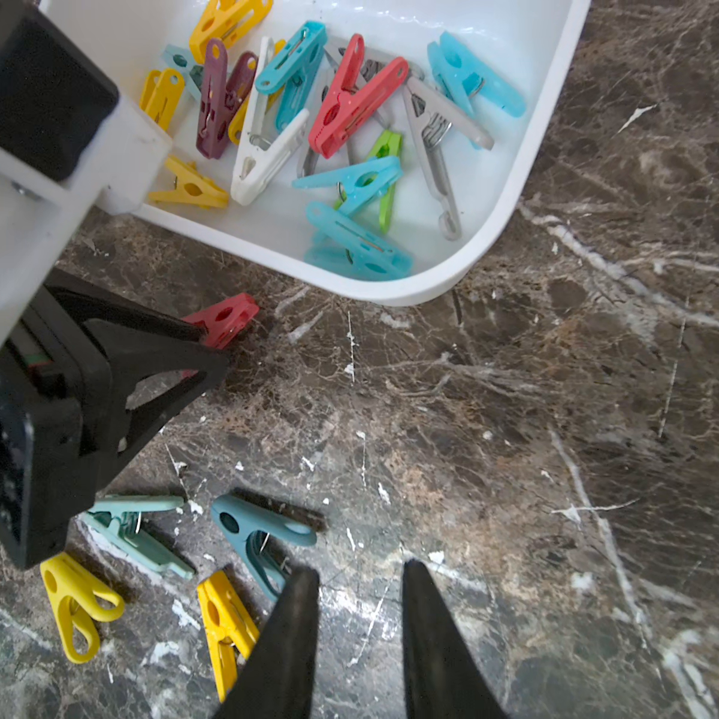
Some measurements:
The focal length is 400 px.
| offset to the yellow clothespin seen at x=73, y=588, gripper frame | 0.16 m to the left, 0.12 m down, 0.08 m forward |
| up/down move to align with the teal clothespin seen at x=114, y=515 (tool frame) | 0.08 m down |
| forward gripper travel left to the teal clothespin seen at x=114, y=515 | 0.10 m |
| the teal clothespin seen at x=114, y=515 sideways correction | 0.13 m to the left |
